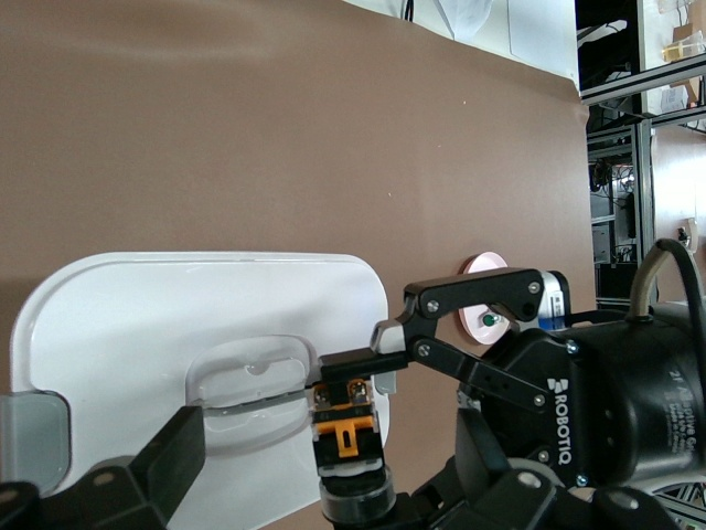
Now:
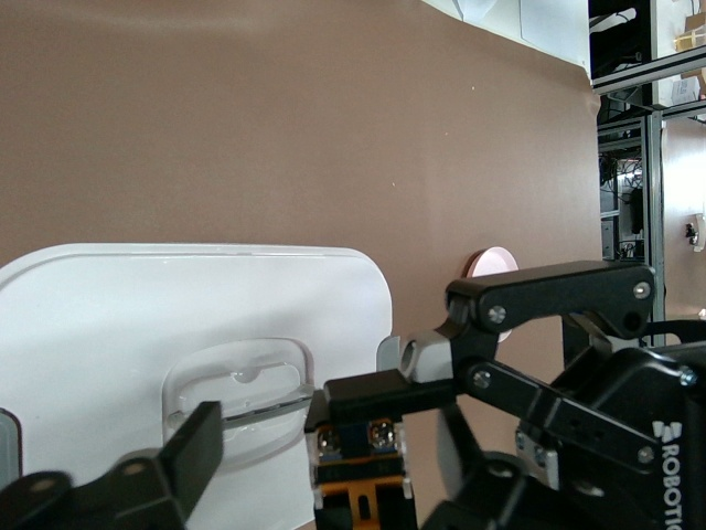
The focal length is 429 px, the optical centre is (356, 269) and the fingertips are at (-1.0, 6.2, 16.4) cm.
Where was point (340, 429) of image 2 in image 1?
[329, 385]
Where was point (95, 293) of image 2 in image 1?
[128, 296]
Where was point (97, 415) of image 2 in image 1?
[131, 401]
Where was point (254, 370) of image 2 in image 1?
[264, 363]
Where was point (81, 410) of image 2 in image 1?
[118, 395]
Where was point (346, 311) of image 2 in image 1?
[346, 312]
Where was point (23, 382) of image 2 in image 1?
[72, 372]
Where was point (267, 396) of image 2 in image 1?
[276, 387]
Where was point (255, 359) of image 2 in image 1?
[265, 354]
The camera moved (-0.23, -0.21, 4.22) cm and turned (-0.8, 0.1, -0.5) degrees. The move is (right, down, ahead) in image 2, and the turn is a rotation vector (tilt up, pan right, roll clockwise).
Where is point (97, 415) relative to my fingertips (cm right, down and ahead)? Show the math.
Same point in image 1: (131, 401)
Lens distortion: small
Without the rotation = (131, 401) rotated by (0.8, -0.1, 0.5) degrees = (130, 393)
Parallax in x = 130 − 97 = 33 px
Pixels from centre = 130 − 356 = -226 px
Depth = (focal length × move right − pixels from centre × move ahead) / parallax = (429 × (-0.23) − (-226) × 4.22) / 33 = (-98.67 − (-953.72)) / 33 = 855.05 / 33 = 25.9 cm
Right of the camera ≈ -15.8 cm
Down from the camera ≈ 8.9 cm
Offset = (right, down, depth) − fingertips = (-15.8, 8.9, 25.9) − (-1.0, 6.2, 16.4) = (-14.8, 2.7, 9.5) cm
Between the fingers? no
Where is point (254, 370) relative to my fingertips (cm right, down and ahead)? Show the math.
Same point in image 1: (264, 363)
Lens distortion: small, but the parallax is too slight for a reliable depth
Depth ≈ 32.7 cm
Right of the camera = (x − centre x) × depth / focal length = (254 − 356) × 32.7 / 429 = -7.8 cm
Down from the camera = (y − centre y) × depth / focal length = (370 − 269) × 32.7 / 429 = 7.7 cm
Offset = (right, down, depth) − fingertips = (-7.8, 7.7, 32.7) − (-1.0, 6.2, 16.4) = (-6.8, 1.5, 16.3) cm
Between the fingers? no
